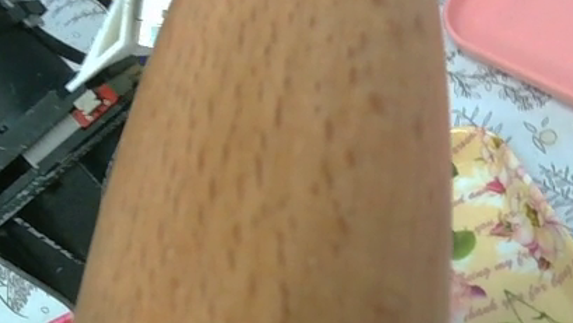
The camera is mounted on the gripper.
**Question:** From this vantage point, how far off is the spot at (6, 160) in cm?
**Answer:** 24.2 cm

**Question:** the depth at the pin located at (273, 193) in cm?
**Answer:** 4.8 cm

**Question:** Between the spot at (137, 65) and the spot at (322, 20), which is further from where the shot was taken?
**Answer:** the spot at (137, 65)

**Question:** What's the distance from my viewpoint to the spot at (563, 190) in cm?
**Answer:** 25.8 cm

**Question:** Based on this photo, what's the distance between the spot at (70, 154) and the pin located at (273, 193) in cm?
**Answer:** 22.1 cm

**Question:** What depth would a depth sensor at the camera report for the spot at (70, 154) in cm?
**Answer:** 25.1 cm

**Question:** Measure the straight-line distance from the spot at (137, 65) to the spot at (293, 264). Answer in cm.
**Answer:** 21.6 cm

